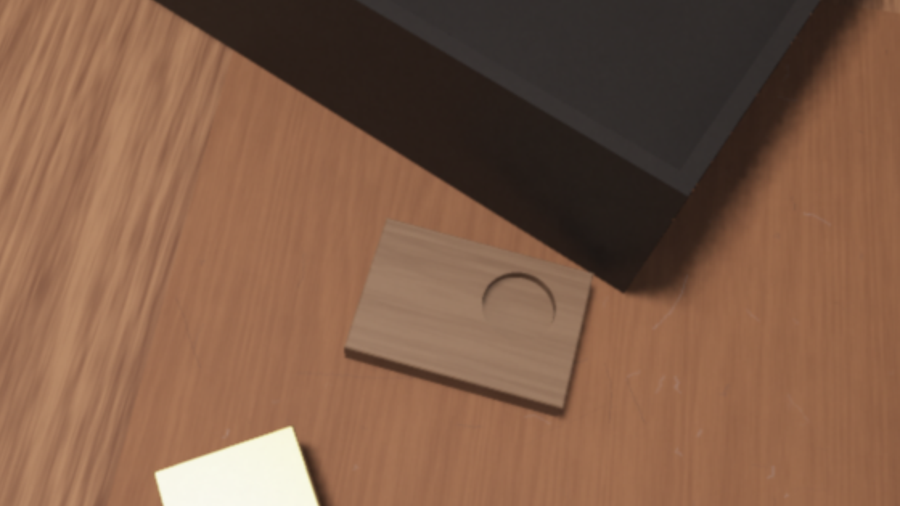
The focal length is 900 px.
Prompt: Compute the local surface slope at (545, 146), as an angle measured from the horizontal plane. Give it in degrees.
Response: approximately 90 degrees

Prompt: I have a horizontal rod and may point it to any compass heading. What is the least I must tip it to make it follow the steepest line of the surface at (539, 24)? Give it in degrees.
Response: approximately 0 degrees

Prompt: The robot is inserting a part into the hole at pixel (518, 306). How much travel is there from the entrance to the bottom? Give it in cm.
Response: approximately 0.4 cm

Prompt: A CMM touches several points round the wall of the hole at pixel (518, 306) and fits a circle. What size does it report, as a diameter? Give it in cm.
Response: approximately 2.5 cm

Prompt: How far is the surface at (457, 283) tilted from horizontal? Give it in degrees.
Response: approximately 0 degrees

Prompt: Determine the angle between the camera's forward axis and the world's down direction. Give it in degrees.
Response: approximately 27 degrees

